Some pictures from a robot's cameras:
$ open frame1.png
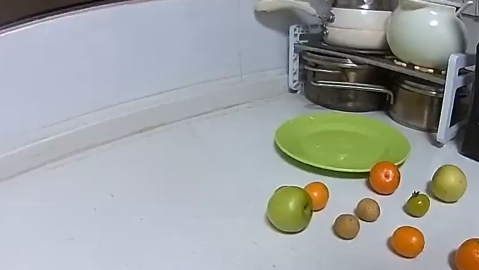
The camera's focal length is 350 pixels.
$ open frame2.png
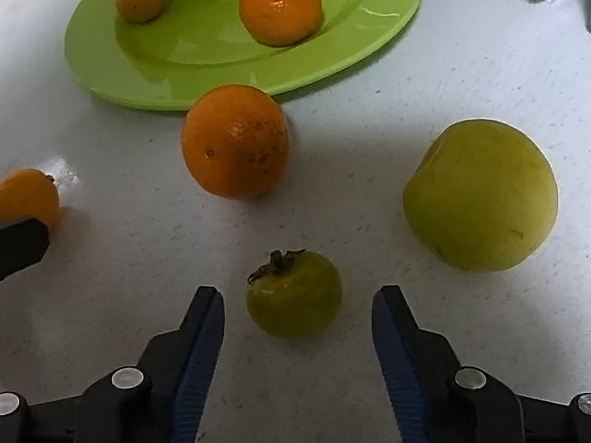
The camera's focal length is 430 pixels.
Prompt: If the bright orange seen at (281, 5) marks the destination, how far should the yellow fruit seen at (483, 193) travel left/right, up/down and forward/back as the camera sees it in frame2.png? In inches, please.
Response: Left 2.3 inches, then up 3.4 inches, then forward 3.1 inches

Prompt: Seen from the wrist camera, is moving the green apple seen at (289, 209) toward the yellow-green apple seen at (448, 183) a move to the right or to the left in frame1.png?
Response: Right

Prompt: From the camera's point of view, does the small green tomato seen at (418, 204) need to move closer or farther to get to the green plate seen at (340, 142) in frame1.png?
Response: Farther

